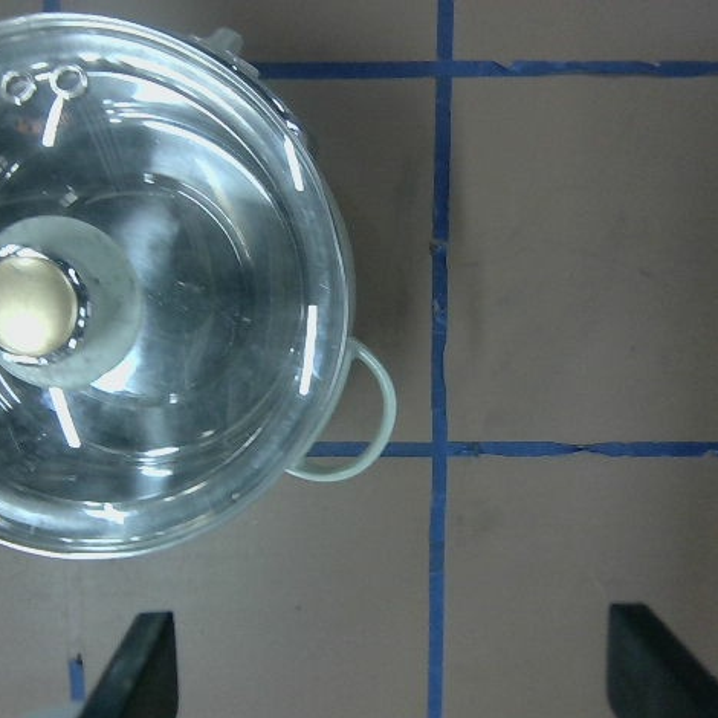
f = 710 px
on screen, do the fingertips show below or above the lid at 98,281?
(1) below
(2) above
1
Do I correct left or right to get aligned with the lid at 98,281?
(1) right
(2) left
2
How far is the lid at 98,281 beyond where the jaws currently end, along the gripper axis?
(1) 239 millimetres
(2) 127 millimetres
2
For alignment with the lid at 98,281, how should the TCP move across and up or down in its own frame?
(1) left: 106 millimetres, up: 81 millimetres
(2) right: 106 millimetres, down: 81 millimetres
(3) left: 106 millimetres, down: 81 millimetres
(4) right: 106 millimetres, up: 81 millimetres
1
